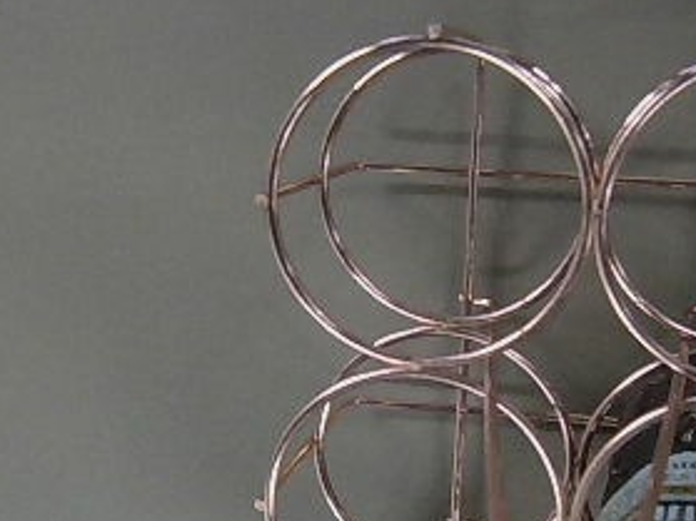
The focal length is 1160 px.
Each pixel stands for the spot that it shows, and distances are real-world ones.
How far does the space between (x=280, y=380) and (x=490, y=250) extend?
9.8cm

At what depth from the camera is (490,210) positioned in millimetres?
433

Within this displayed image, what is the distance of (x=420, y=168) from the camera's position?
1.429ft

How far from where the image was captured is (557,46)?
420 mm

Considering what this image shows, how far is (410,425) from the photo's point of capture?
0.449 metres

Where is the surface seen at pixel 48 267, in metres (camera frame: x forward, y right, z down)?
(0.478, -0.120, 0.004)

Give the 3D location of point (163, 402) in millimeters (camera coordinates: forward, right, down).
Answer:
(473, -75, 58)

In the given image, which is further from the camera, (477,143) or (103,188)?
(103,188)

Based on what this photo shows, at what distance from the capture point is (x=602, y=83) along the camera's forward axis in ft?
1.370

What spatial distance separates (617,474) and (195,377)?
18.2 centimetres

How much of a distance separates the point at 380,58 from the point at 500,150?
2.17 inches

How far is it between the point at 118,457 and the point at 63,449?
2.5 cm

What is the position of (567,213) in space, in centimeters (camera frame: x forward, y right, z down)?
(42.5, 8.0, -1.7)

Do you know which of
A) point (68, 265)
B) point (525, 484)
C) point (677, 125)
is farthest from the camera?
point (68, 265)

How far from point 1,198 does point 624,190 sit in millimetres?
245

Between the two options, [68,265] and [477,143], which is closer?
[477,143]

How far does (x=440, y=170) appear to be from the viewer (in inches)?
17.09

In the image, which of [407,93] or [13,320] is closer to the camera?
[407,93]

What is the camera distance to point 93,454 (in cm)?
48.3

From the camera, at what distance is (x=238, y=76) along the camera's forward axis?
45.0cm

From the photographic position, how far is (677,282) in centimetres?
41.8

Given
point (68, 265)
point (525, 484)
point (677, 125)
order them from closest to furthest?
point (677, 125), point (525, 484), point (68, 265)

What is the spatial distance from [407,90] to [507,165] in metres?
0.046
